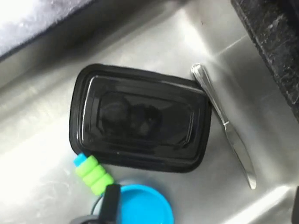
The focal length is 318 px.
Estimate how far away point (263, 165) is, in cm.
53.7
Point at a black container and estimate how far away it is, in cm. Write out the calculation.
Position in the image: (139, 117)
Opposite edges: (70, 109), (209, 128)
Size in pixels = √((209 - 70)² + (128 - 109)²) = 140 px
True size ≈ 21.1 cm
Depth = focal length · true size / size in pixels = 318 · 21.1 / 140 = 47.9 cm
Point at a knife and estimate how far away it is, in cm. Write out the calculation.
Position in the image: (225, 126)
Opposite edges: (195, 64), (256, 184)
Size in pixels = √((256 - 195)² + (184 - 64)²) = 135 px
True size ≈ 22.4 cm
Depth = focal length · true size / size in pixels = 318 · 22.4 / 135 = 52.8 cm
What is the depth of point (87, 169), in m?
0.467
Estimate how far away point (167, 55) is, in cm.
50.1
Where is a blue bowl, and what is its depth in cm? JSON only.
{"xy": [146, 214], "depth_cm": 52.6}
